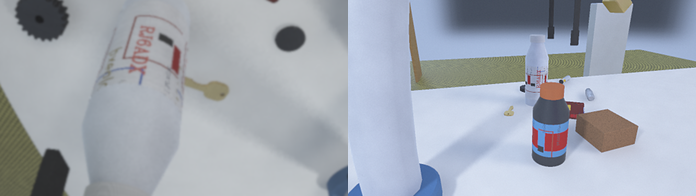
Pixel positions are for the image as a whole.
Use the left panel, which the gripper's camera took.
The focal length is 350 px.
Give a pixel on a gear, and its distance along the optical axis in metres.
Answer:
[42, 15], 0.226 metres

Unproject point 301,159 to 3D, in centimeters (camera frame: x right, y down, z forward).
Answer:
(13.4, 6.7, 34.8)

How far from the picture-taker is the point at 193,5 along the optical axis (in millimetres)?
221

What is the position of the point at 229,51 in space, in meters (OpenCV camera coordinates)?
(0.040, -0.033, 0.248)

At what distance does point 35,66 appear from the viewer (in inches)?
10.92

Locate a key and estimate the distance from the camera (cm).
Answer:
(209, 89), 27.4 cm

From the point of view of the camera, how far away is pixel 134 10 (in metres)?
0.199

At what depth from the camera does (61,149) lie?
0.370m

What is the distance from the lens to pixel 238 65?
0.842 feet

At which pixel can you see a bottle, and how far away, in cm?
[134, 114], 14.6 cm

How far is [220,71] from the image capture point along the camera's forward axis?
263 mm

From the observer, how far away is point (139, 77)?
6.28 inches

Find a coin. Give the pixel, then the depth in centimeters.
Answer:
(290,39), 23.1 centimeters

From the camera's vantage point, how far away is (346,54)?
0.240 meters
